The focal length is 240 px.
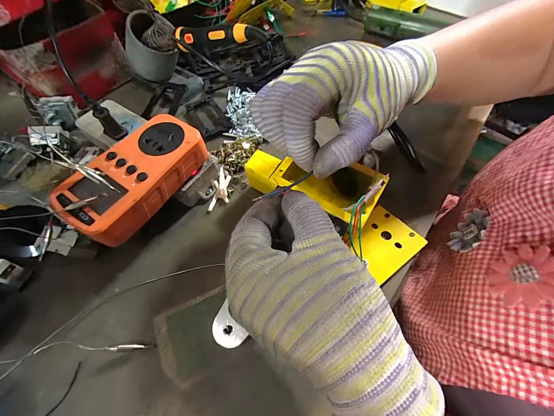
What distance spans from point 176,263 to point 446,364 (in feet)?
0.76

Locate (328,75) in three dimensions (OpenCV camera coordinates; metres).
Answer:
(0.032, -0.082, 0.150)

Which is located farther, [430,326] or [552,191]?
[430,326]

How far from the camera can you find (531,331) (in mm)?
130

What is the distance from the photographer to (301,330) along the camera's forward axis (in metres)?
0.12

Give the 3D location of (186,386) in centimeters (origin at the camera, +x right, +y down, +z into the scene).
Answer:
(-6.9, 13.7, 18.7)

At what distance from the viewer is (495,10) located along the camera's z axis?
0.24 metres

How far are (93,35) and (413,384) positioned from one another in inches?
18.37

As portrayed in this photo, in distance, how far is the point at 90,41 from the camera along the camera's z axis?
31.5 centimetres

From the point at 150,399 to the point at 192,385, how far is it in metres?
0.03

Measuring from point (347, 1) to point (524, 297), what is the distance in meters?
0.59

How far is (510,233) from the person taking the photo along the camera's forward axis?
0.17m

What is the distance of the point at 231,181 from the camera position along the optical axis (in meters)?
0.28

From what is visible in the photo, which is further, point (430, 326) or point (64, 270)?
point (64, 270)

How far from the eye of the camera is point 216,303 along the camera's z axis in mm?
218

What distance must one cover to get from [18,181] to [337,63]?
348 millimetres

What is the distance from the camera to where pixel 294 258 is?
5.25 inches

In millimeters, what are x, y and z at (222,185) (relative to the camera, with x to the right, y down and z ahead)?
(-62, -26, 273)

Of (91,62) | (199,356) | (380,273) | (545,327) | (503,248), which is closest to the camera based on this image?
(545,327)

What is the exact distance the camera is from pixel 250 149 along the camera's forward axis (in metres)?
0.30

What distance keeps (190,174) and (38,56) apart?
0.799 ft

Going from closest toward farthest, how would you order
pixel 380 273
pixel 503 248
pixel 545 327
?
1. pixel 545 327
2. pixel 503 248
3. pixel 380 273

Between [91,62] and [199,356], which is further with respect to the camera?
[91,62]
